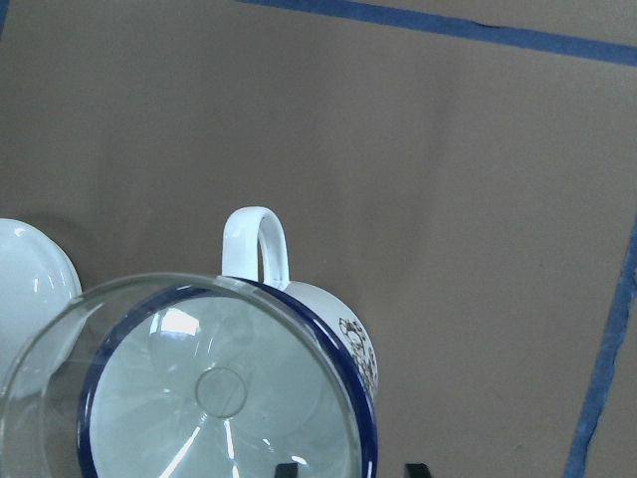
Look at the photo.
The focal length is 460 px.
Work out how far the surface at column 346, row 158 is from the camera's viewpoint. Roughly 25.1 centimeters.
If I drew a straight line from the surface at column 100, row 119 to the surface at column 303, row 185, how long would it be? About 13.3 centimeters.
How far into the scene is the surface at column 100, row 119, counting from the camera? Estimated at 27.9 centimeters.
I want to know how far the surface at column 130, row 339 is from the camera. About 17.1 centimeters.
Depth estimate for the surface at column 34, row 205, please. Maybe 28.6 centimeters.
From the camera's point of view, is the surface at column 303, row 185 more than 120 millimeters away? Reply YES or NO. YES.
